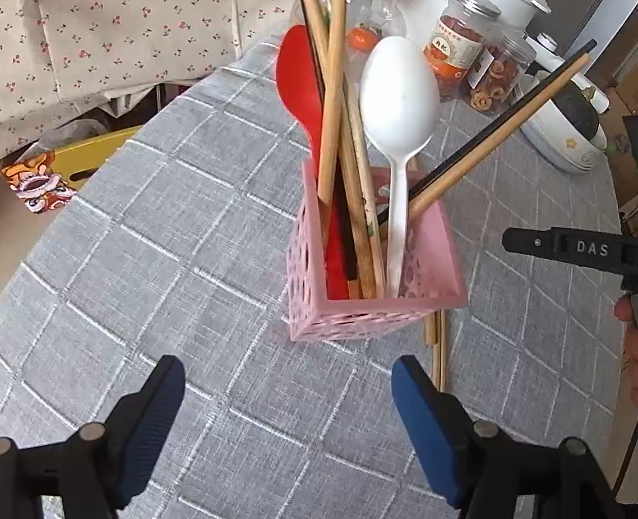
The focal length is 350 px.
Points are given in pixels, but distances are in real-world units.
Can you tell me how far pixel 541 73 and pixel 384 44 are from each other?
438 millimetres

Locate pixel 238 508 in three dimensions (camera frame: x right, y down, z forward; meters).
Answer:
(-0.048, 0.158, 0.173)

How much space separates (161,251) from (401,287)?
0.17 metres

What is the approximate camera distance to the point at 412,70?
11.9 centimetres

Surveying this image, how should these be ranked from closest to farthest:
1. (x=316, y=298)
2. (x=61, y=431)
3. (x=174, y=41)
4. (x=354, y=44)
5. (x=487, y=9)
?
(x=316, y=298) → (x=61, y=431) → (x=487, y=9) → (x=354, y=44) → (x=174, y=41)

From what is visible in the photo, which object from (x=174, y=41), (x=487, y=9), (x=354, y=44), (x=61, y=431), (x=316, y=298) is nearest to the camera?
(x=316, y=298)

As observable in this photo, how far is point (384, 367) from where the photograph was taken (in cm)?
23.5

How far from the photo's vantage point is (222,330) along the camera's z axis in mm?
218

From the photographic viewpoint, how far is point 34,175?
14.82 inches

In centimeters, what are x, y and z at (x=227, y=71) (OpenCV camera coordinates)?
(-9.3, -20.3, 32.1)

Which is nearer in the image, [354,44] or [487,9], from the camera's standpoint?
[487,9]

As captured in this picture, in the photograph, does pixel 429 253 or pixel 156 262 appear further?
pixel 156 262

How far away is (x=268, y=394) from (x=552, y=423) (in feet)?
0.89

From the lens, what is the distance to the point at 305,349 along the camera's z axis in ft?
0.74

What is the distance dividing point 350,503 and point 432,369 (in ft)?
0.38

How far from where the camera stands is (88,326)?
195 millimetres

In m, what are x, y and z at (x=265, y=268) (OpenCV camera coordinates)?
(-0.038, 0.006, 0.243)

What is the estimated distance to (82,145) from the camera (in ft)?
1.27

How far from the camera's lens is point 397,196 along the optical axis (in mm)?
168

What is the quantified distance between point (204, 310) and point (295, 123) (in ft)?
0.63

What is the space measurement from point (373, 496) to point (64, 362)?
0.23m

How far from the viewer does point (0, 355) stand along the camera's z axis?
6.48 inches

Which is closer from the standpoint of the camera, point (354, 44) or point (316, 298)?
point (316, 298)
